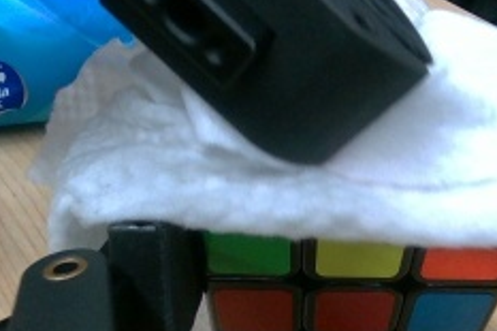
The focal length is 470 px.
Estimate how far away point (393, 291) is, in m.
0.086
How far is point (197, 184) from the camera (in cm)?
6.4
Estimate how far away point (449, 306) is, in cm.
8.9
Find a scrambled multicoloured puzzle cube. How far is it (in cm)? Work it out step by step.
Location: (333, 310)
Edge pixels: (210, 307), (493, 307)
Apparent size = 493 − 210 = 283 px
Physical size ≈ 5.5 cm
Depth = focal length × physical size / apparent size = 470 × 5.5 / 283 = 9.1 cm
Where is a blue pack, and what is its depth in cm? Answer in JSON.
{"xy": [7, 35], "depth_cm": 21.4}
